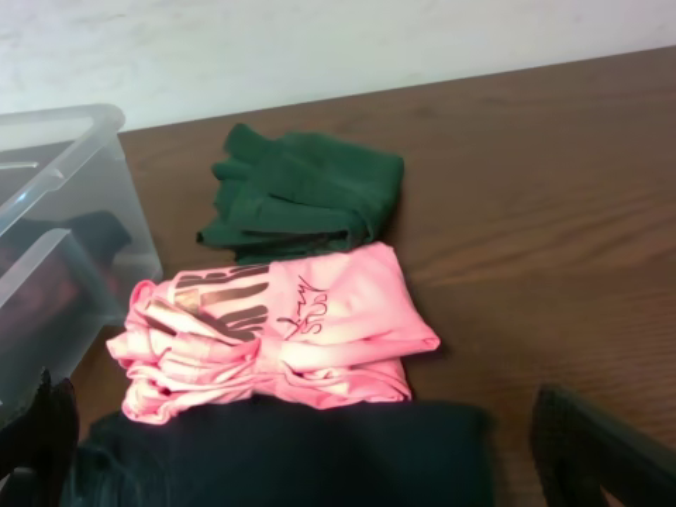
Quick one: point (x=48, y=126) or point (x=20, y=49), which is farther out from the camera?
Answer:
point (x=20, y=49)
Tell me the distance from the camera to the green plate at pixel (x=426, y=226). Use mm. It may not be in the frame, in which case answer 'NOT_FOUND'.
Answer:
NOT_FOUND
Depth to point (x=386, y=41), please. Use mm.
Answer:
557
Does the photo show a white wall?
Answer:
yes
